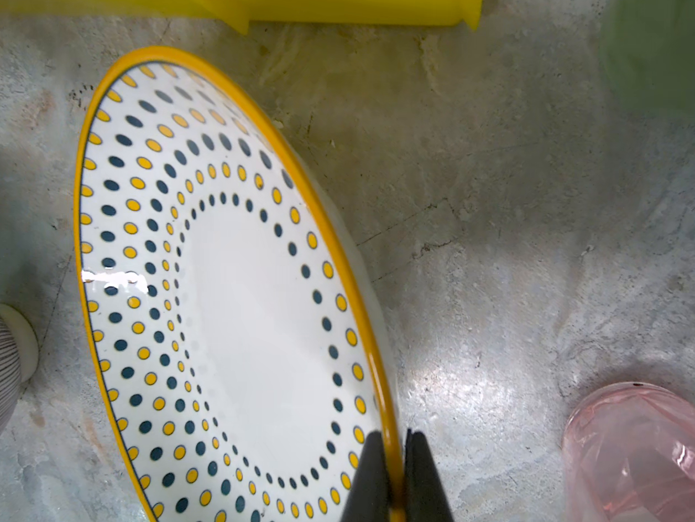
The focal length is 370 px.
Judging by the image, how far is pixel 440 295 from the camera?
172 millimetres

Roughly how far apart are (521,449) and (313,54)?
0.199m

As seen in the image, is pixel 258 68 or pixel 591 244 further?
pixel 258 68

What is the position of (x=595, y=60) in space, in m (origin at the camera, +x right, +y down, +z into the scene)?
(0.100, -0.075, 0.134)

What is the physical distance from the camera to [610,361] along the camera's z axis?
153 millimetres

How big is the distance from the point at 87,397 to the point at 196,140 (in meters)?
0.182

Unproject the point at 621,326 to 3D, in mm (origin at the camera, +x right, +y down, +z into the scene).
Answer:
(119, 27, 149)

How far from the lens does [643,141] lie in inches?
5.28

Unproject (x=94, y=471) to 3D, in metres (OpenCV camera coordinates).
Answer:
(-0.155, 0.122, 0.264)

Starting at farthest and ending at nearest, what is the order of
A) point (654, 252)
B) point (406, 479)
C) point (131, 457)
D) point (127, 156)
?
point (131, 457)
point (127, 156)
point (654, 252)
point (406, 479)

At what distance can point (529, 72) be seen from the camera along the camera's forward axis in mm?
143

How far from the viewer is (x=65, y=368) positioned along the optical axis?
0.839 ft

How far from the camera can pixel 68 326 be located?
24.9 cm

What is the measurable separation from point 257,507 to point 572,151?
20.5 centimetres

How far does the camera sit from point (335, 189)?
0.179 meters

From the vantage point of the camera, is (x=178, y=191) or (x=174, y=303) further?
(x=174, y=303)

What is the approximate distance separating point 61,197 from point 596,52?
281 millimetres

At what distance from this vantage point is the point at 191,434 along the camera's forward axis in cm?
20.9

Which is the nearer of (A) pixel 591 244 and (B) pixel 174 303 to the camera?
(A) pixel 591 244

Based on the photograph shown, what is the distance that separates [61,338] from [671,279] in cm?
32.6

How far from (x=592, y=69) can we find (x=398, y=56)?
8.0 cm

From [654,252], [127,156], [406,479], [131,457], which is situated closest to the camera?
[406,479]

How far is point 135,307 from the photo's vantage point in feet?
0.688
